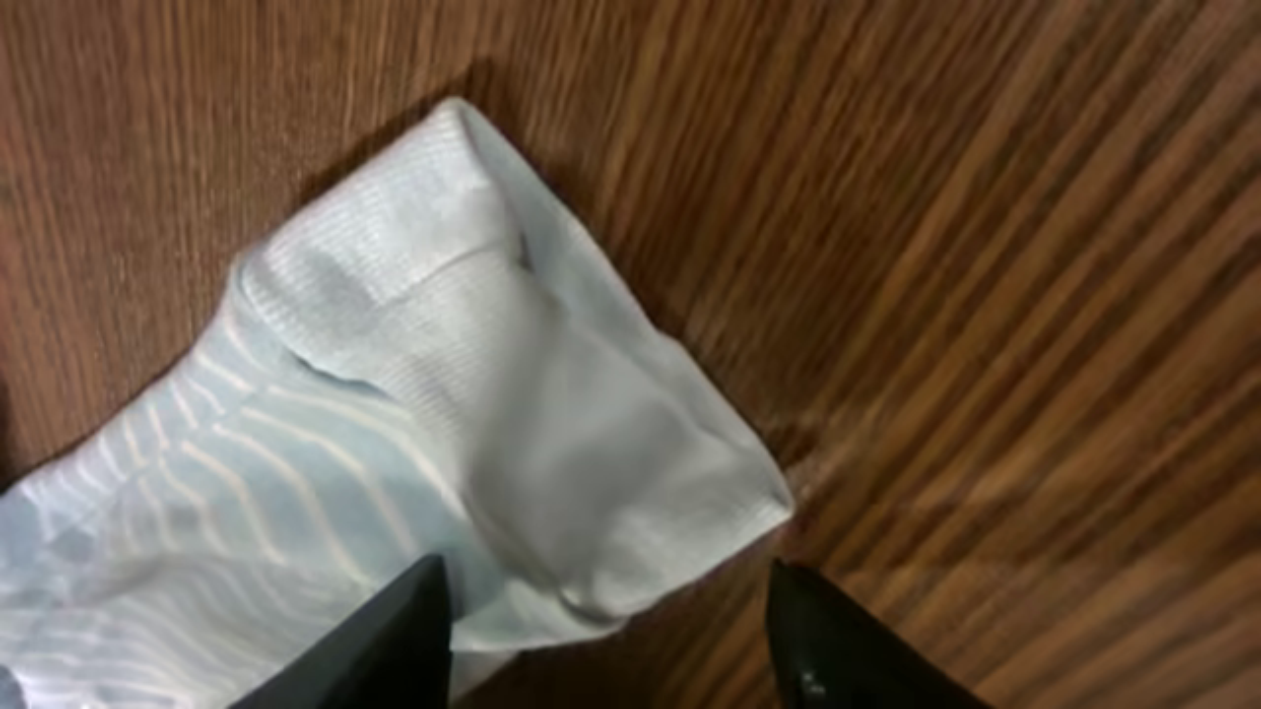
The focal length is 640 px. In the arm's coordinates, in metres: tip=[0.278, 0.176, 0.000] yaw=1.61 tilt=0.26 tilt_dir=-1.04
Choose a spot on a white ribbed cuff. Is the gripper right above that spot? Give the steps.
White ribbed cuff: pixel (513, 392)
Where the gripper would land: (626, 575)
Error right in the picture ≈ -0.016 m
Error up in the picture ≈ 0.030 m
Picture right, in the arm's axes = (cos(yaw), sin(yaw)) = (cos(1.61), sin(1.61)) = (-0.039, 0.999)
Picture up, in the arm's axes = (-sin(yaw), cos(yaw)) = (-0.999, -0.039)
Move = error right * picture right + error up * picture up = -0.016 * (-0.039, 0.999) + 0.030 * (-0.999, -0.039) = (-0.029, -0.017) m
New position = tip + move = (0.278, 0.176) + (-0.029, -0.017) = (0.249, 0.159) m
Length of the move = sqrt((-0.029)^2 + (-0.017)^2) = 0.034 m
Lined up (within 0.02 m)? 0.034 >= 0.02, so no
